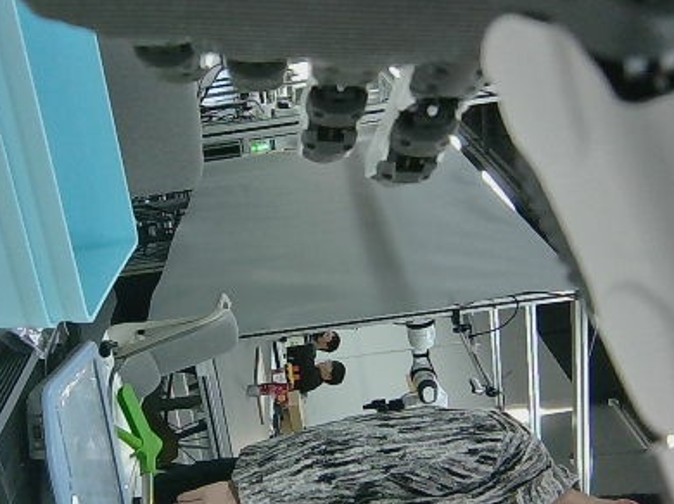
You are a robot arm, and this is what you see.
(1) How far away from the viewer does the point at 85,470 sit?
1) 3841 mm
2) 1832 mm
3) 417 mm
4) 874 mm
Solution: 4
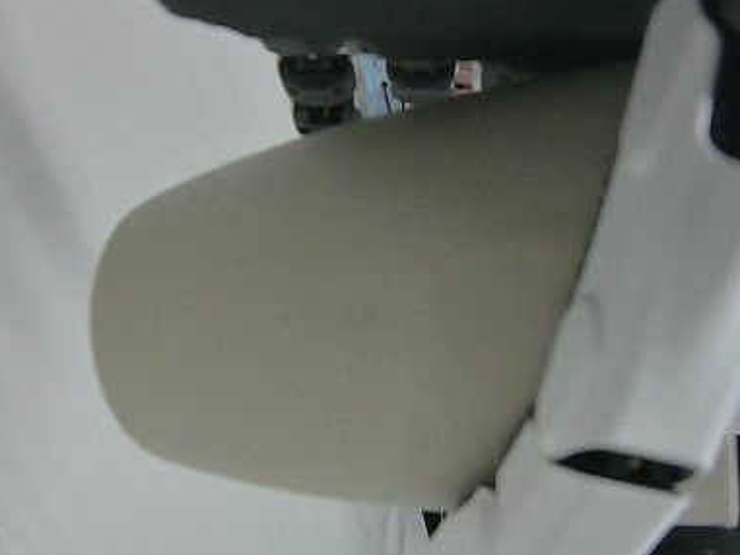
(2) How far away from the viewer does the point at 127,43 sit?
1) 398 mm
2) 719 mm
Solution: 1
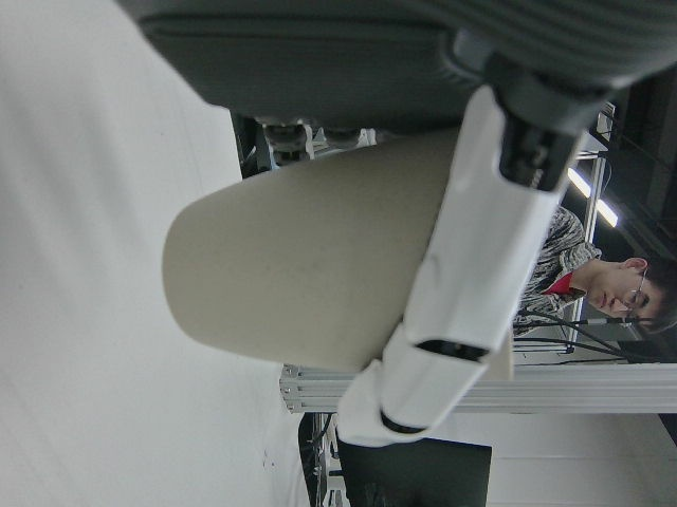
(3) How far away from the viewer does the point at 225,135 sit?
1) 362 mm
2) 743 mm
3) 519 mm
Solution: 3
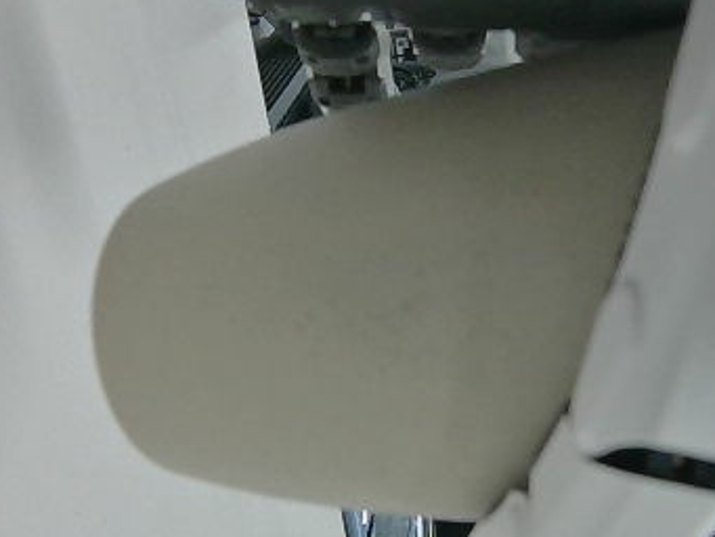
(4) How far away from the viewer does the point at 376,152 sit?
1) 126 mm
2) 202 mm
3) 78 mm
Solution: 1
